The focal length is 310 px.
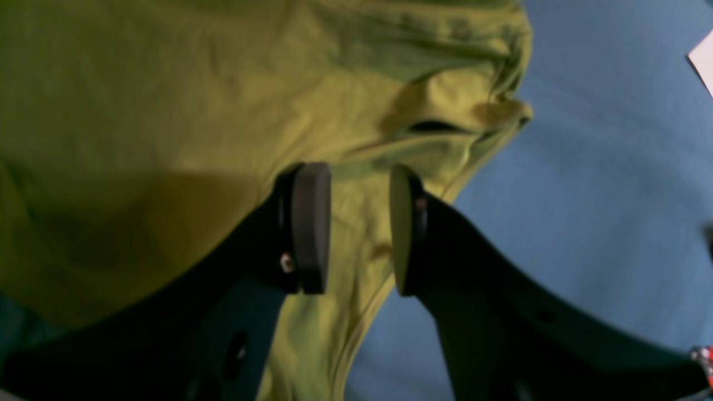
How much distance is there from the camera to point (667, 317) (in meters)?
0.199

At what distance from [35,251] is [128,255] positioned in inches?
2.66

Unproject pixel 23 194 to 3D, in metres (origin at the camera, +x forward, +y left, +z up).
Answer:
(0.217, 0.242, 0.005)

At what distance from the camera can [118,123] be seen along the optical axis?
0.729 ft

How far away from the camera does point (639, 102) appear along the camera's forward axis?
21.3cm

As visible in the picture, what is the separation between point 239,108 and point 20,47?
0.175m

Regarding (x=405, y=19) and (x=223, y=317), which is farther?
(x=405, y=19)

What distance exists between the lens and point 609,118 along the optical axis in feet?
0.706

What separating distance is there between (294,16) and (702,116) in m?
0.300

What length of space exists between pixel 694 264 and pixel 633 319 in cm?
5.5

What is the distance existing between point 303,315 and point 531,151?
0.667 ft

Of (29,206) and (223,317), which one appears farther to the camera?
(29,206)

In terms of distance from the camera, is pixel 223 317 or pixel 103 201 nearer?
pixel 223 317

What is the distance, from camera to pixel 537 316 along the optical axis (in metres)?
0.055

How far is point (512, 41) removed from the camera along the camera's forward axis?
0.740 ft

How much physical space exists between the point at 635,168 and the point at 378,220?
18.2 cm

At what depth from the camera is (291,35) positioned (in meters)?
0.232

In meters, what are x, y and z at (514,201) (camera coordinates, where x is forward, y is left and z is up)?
(0.218, -0.112, -0.001)

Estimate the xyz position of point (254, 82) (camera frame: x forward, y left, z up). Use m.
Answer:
(0.229, 0.077, 0.089)

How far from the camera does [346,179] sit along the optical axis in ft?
0.743

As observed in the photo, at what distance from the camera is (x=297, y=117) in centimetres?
22.6
